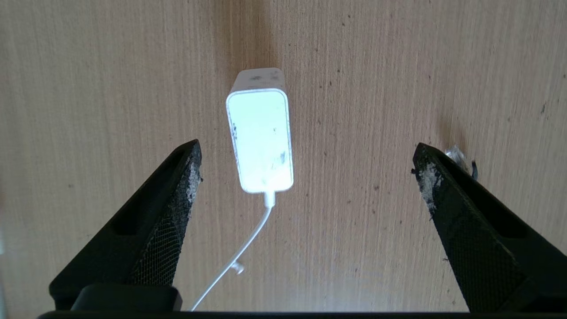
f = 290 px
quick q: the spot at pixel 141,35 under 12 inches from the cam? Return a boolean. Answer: True
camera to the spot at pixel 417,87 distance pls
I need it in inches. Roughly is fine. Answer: Approx. 8 inches
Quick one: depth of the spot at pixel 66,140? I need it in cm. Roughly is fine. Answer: Approx. 20 centimetres
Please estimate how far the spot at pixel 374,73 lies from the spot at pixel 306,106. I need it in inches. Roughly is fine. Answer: Approx. 2 inches
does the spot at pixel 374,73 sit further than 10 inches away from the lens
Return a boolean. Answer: False
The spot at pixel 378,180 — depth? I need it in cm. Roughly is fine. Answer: Approx. 20 centimetres
